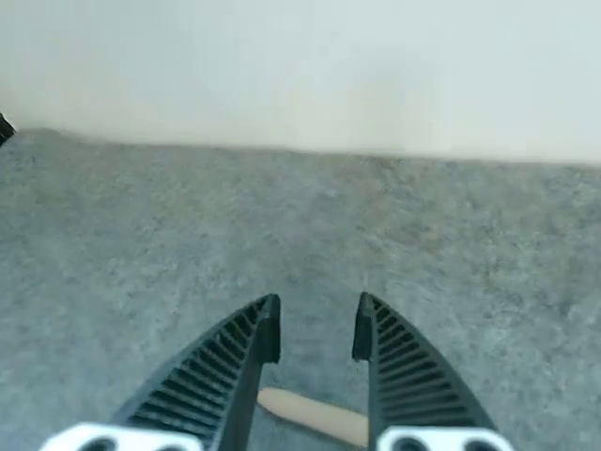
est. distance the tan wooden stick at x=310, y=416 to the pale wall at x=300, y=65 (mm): 221
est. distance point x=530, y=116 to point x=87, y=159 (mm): 390
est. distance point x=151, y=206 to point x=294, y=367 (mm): 194
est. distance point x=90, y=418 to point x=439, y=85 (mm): 263
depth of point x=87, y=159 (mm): 421
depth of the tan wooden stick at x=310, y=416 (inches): 7
